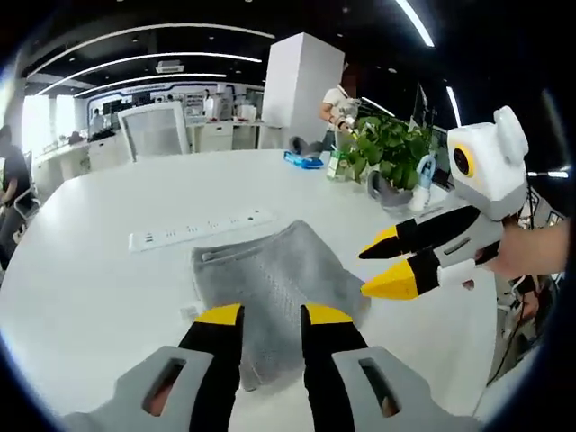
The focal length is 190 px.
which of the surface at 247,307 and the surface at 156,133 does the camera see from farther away the surface at 156,133
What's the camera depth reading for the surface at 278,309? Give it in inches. approx. 7.3 inches
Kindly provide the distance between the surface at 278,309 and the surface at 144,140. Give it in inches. approx. 44.6 inches
